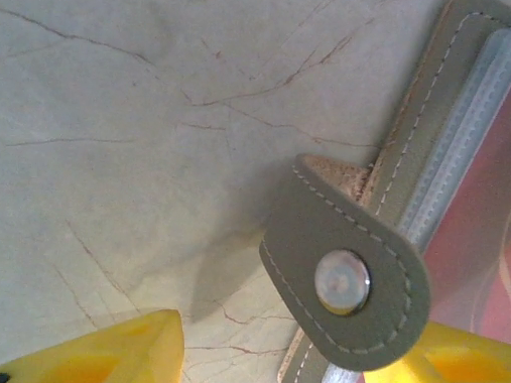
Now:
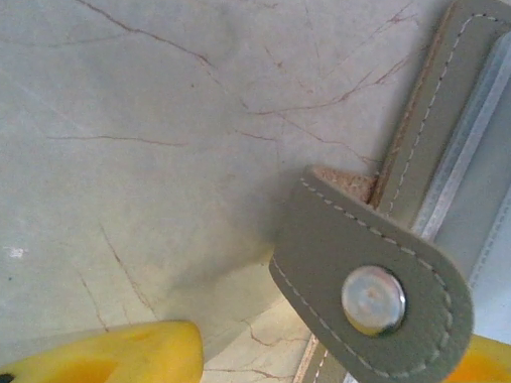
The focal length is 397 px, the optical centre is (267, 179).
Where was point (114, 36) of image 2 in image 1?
[52, 44]
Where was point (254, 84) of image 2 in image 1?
[194, 76]
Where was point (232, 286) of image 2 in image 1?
[199, 270]
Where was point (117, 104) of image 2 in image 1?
[65, 108]
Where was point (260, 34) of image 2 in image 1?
[194, 27]
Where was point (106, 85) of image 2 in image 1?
[52, 91]
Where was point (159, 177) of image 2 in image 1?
[115, 173]
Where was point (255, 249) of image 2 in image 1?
[217, 234]
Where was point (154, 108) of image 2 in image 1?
[100, 108]
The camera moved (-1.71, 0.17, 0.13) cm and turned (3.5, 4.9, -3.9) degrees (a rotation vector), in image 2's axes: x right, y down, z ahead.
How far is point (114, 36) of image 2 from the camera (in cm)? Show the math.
Match in image 1: (52, 44)
Lens distortion: small
With the camera's turn undone = (52, 44) rotated by (-3.5, -4.9, 3.9) degrees = (20, 49)
Parallax in x = 20 - 114 = -94 px
Pixels from centre = 20 - 267 = -247 px
Depth = (focal length * move right - pixels from centre * move ahead) / parallax = (397 * (-1.71) - (-247) * 0.13) / (-94) = (-678.87 - (-32.11)) / (-94) = -646.76 / (-94) = 6.9 cm
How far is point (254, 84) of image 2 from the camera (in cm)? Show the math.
Match in image 1: (194, 76)
Lens distortion: small
With the camera's turn undone = (194, 76) rotated by (-3.5, -4.9, 3.9) degrees = (166, 94)
Parallax in x = 166 - 254 = -88 px
Pixels from centre = 166 - 267 = -101 px
Depth = (focal length * move right - pixels from centre * move ahead) / parallax = (397 * (-1.71) - (-101) * 0.13) / (-88) = (-678.87 - (-13.13)) / (-88) = -665.74 / (-88) = 7.6 cm
